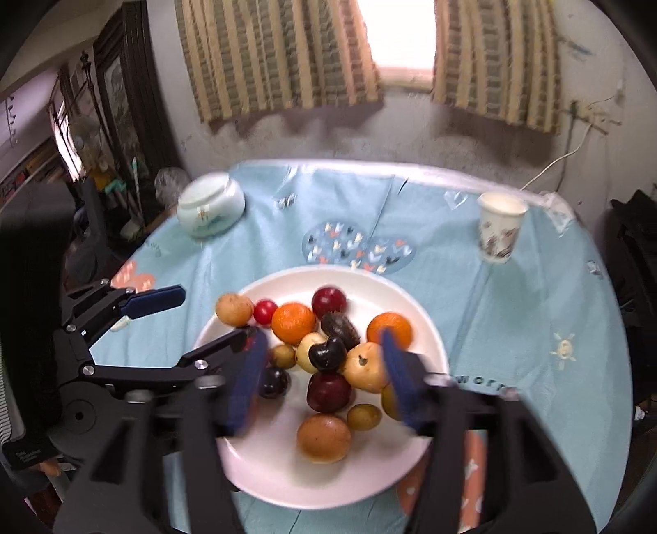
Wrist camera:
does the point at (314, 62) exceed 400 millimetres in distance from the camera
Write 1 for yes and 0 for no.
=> 1
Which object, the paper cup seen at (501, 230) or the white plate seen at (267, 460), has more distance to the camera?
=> the paper cup
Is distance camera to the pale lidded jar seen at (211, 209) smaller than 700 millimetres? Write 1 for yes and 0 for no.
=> 1
